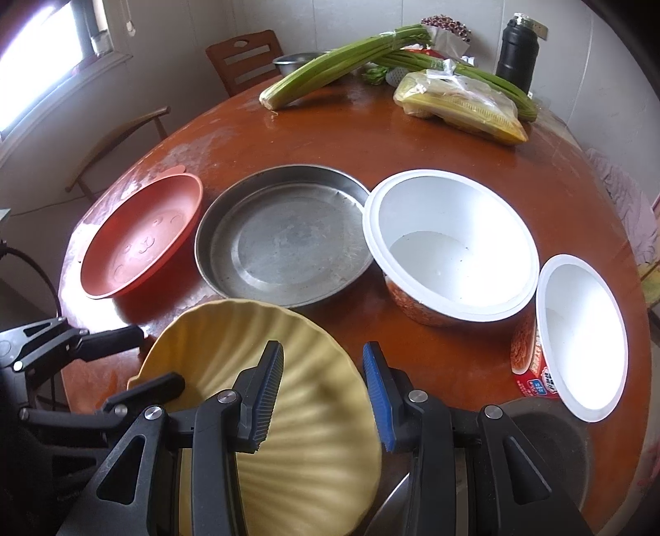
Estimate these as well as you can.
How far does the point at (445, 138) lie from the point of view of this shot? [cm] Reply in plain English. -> The depth of the point at (445, 138) is 27.3 cm.
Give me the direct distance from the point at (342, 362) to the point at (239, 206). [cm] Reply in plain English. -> The Euclidean distance from the point at (342, 362) to the point at (239, 206) measures 16.2 cm.
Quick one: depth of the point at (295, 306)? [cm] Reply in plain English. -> The distance from the camera to the point at (295, 306) is 14.3 cm.
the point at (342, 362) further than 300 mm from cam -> no
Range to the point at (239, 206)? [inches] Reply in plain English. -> The camera sees the point at (239, 206) at a depth of 8.2 in.
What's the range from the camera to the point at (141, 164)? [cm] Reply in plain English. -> The distance from the camera to the point at (141, 164) is 30.6 cm.
